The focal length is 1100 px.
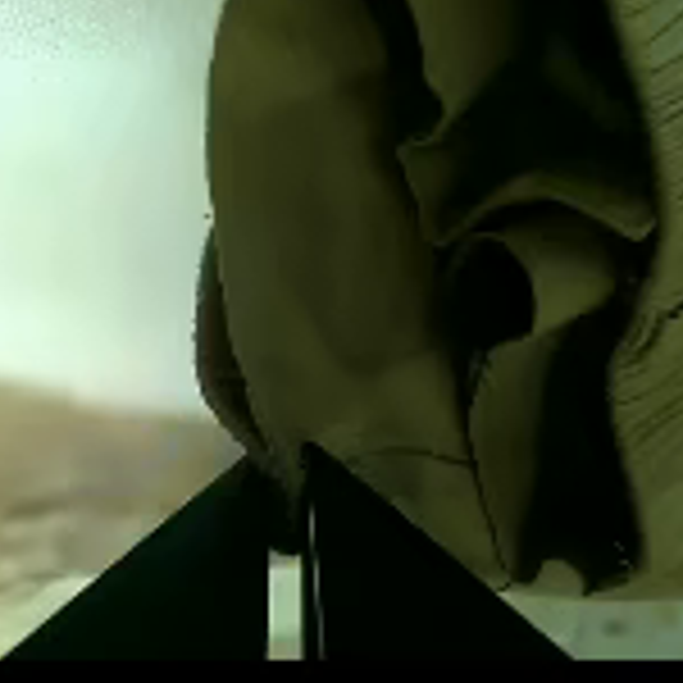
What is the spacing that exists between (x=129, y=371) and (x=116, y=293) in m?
0.012

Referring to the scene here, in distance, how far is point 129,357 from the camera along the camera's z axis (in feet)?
0.532

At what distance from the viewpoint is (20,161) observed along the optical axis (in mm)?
148

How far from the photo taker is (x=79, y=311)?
0.514ft

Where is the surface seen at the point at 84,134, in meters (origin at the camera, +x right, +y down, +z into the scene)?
(-0.037, -0.030, 0.153)

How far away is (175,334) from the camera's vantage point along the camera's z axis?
166 millimetres

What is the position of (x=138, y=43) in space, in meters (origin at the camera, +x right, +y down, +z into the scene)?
(-0.029, -0.043, 0.156)

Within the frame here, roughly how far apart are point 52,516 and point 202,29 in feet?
0.248

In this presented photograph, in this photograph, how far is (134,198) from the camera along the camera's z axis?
159 mm

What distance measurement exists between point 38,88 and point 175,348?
44mm

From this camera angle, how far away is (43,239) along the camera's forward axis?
152 mm

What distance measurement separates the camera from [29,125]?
148 mm

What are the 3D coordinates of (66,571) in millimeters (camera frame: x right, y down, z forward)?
(-41, 34, 161)

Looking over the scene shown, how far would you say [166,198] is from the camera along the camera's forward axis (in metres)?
0.162

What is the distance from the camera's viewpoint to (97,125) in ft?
0.506

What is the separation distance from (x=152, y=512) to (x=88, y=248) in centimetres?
4.2

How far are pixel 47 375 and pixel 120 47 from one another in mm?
49

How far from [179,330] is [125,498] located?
0.088 feet
